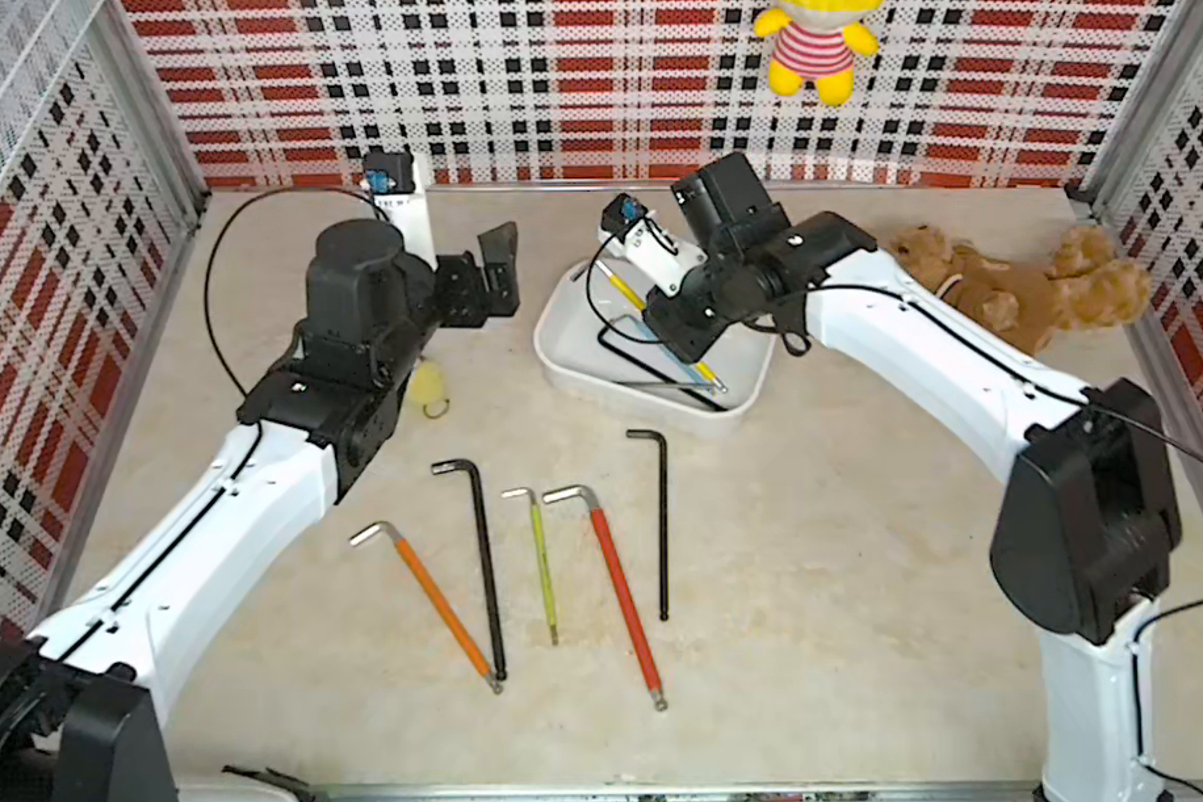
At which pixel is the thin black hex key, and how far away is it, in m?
(662, 593), 0.904 m
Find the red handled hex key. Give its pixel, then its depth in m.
(619, 576), 0.910 m
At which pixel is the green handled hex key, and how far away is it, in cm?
(508, 492), 97.0 cm
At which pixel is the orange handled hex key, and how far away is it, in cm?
(423, 578), 91.7 cm
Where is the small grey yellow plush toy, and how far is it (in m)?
(431, 389), 1.025 m
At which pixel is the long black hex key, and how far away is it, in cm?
(495, 637), 87.5 cm
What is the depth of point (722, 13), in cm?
109.2
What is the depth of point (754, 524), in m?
0.963
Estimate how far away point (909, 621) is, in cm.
90.5
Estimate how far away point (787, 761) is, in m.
0.815
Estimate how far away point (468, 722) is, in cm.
83.7
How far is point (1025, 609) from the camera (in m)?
0.565
